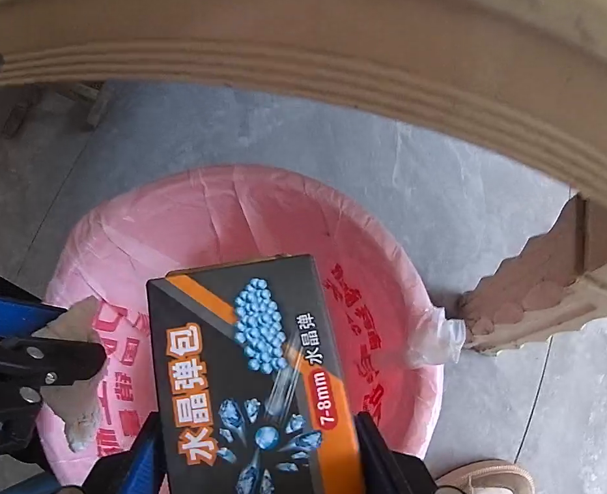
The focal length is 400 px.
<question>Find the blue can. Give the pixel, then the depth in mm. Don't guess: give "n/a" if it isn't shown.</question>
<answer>n/a</answer>
